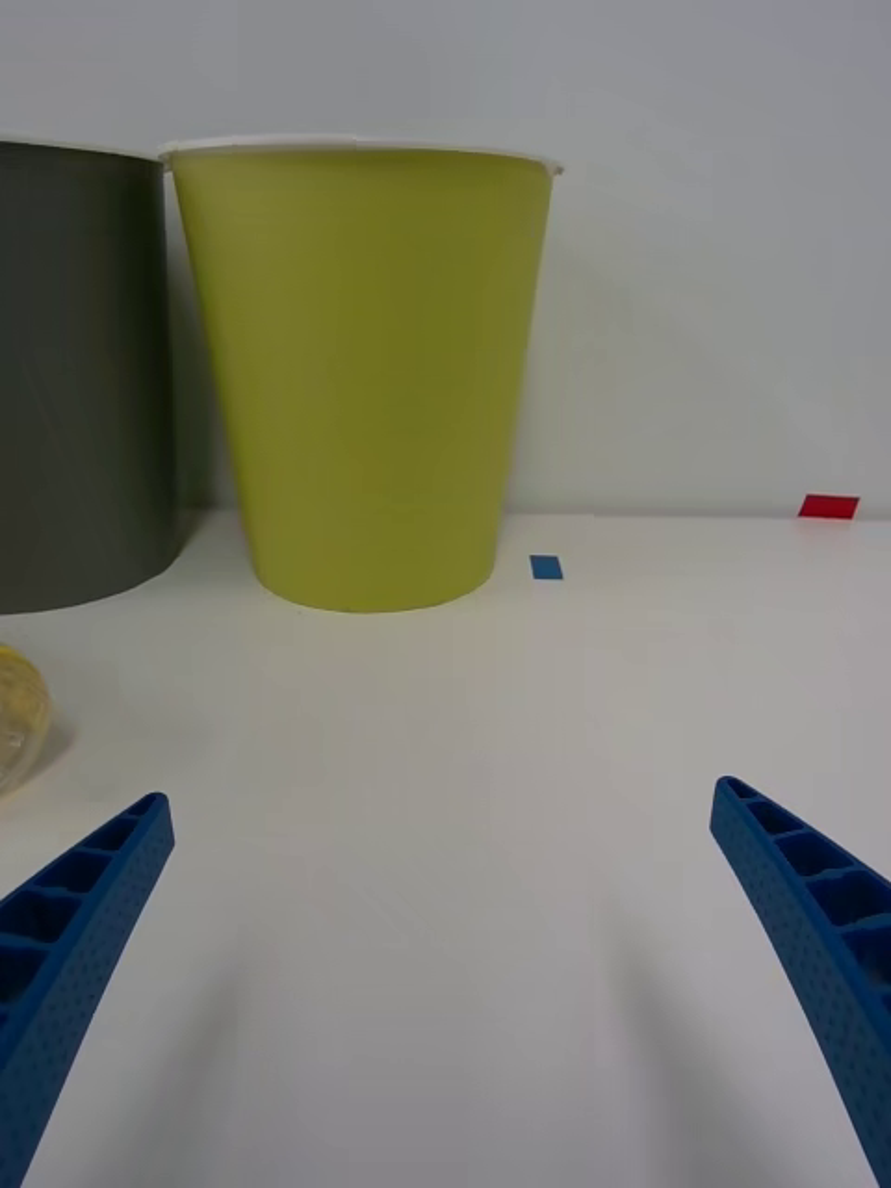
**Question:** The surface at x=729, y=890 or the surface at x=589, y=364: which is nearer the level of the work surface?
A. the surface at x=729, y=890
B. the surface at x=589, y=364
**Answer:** A.

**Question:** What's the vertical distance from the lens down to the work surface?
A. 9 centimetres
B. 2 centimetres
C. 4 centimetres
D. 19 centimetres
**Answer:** D.

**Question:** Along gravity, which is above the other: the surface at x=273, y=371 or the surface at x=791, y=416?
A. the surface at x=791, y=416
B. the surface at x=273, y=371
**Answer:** B.

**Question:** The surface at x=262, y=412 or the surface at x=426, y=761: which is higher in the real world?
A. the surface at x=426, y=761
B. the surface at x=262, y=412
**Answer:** B.

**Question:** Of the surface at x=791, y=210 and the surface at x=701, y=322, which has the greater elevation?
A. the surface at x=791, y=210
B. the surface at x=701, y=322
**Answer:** A.

